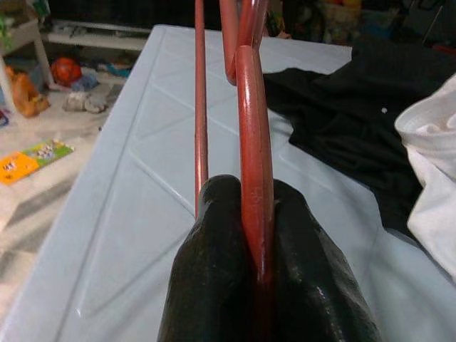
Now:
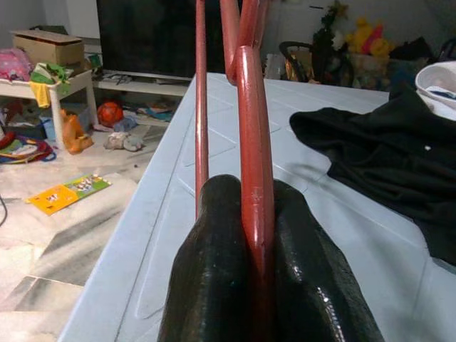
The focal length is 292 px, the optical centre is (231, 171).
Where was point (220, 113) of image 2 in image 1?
[179, 75]
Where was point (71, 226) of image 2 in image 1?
[35, 195]
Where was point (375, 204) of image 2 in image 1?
[334, 173]
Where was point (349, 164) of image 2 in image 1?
[310, 132]
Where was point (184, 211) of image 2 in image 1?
[136, 191]
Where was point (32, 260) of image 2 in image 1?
out of view
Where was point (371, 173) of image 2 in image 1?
[331, 141]
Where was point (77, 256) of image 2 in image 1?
[44, 225]
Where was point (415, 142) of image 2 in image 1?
[376, 107]
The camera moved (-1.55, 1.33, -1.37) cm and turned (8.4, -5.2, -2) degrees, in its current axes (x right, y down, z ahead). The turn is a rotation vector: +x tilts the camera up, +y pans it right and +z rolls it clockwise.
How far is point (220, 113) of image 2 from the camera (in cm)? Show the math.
Same point in image 1: (179, 75)
Lens distortion: small
Corrected for the turn = (179, 75) rotated by (-8.4, 5.2, 2) degrees = (210, 120)
Disparity in x = 210 - 220 = -10 px
Pixels from centre = 210 - 231 = -21 px
Depth = (focal length × move right - pixels from centre × move ahead) / disparity = (292 × (-1.55) - (-21) × (-1.37)) / (-10) = (-452.6 - 28.77) / (-10) = -481.37 / (-10) = 48.1 cm
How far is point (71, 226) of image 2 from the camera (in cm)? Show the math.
Same point in image 1: (35, 195)
Lens distortion: small
Corrected for the turn = (35, 195) rotated by (-8.4, 5.2, 2) degrees = (66, 230)
Disparity in x = 66 - 71 = -5 px, too small to triangulate
Depth by eye ≈ 119.9 cm
